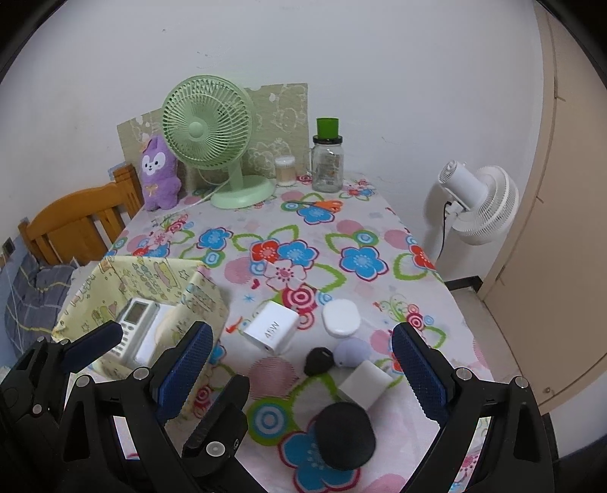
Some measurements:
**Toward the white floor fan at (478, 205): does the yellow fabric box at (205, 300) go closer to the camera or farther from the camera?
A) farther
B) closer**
A)

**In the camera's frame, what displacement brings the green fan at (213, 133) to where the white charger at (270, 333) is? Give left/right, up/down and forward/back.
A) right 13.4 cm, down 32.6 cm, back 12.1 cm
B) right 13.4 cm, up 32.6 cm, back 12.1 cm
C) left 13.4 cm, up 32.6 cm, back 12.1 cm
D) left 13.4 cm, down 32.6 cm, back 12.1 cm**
A)

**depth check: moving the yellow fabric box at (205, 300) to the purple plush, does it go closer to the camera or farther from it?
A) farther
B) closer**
A)

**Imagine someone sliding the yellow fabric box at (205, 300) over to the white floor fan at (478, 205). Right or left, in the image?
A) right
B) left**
A)

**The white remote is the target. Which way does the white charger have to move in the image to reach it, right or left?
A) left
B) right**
A)

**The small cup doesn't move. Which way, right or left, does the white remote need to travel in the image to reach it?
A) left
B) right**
B)

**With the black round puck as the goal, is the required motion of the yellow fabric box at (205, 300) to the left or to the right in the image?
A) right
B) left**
A)

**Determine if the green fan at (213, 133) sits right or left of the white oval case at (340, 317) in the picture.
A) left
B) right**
A)

